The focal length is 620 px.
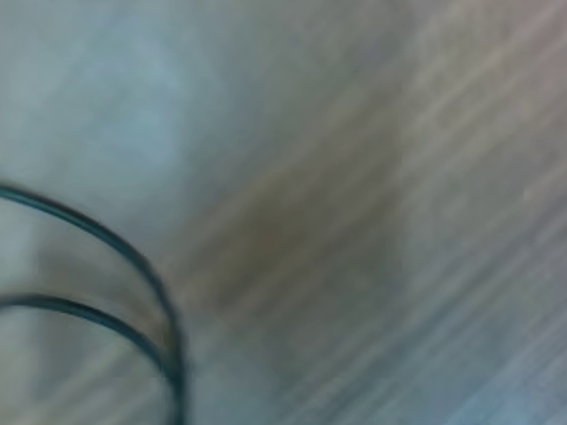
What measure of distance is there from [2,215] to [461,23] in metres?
0.161

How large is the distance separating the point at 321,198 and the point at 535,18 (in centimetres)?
8.6

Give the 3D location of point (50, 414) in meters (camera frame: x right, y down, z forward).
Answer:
(-0.081, 0.071, 0.203)

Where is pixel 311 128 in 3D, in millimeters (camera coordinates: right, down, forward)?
(8, -27, 206)

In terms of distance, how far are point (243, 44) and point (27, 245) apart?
0.322 feet

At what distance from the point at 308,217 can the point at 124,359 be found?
7.9cm

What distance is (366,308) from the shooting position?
0.214 m

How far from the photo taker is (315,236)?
0.209 m

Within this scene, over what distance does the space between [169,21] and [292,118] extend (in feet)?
0.166

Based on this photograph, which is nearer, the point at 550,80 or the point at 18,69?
the point at 18,69

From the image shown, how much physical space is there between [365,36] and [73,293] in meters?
0.127

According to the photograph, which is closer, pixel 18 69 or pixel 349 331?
pixel 18 69

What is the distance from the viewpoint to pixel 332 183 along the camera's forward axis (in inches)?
8.22

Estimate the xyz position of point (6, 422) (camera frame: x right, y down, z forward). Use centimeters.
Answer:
(-9.7, 7.4, 20.1)

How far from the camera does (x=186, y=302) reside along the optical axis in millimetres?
206

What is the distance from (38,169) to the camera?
19.5cm

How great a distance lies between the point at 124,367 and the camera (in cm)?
20.5

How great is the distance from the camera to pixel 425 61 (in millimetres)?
209

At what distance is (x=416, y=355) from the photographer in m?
0.217

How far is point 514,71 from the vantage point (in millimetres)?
213
